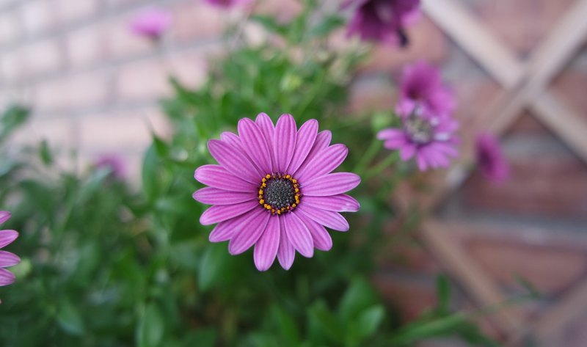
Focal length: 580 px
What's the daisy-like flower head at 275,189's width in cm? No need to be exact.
~6cm.
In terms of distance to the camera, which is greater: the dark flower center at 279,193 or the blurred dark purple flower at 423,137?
The blurred dark purple flower.
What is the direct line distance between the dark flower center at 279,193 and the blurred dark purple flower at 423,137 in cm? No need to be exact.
~11cm.
